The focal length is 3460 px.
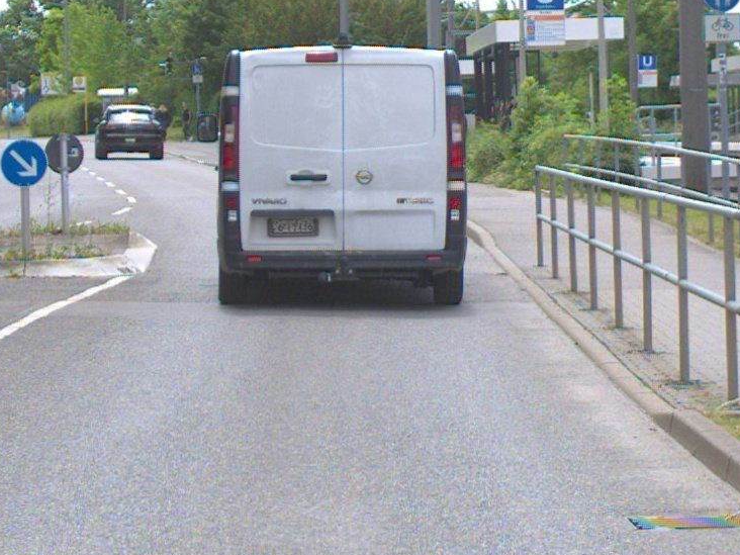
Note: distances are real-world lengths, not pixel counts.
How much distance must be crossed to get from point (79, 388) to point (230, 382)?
81cm

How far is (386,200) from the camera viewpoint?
24659mm

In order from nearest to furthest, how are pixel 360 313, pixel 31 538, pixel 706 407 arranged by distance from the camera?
pixel 31 538 → pixel 706 407 → pixel 360 313

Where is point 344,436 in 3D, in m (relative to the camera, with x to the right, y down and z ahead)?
(-0.12, 0.72, 15.95)

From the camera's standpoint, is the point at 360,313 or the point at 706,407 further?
the point at 360,313

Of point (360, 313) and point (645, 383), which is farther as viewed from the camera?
point (360, 313)

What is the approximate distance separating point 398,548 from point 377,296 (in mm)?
14932

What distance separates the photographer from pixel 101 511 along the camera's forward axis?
42.6 feet

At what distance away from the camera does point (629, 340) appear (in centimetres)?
2184

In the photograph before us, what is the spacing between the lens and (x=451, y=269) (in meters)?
24.6

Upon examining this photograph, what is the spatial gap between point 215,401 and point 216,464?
3.12 metres

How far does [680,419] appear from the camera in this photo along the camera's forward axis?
54.0 feet

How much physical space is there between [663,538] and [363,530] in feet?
3.54

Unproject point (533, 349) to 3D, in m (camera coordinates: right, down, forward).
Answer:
(1.01, 0.44, 21.53)

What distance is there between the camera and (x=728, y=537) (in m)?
12.3

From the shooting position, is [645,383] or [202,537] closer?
[202,537]

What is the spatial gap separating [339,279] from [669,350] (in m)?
4.52

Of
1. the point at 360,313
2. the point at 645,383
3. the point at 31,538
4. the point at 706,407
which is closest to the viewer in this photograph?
the point at 31,538

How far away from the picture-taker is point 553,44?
6496 centimetres

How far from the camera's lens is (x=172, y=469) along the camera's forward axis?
47.6 ft

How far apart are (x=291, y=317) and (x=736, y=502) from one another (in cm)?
1110

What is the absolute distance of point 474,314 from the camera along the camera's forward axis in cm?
2494

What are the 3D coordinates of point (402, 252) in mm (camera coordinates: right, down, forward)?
(236, -180, 24709)
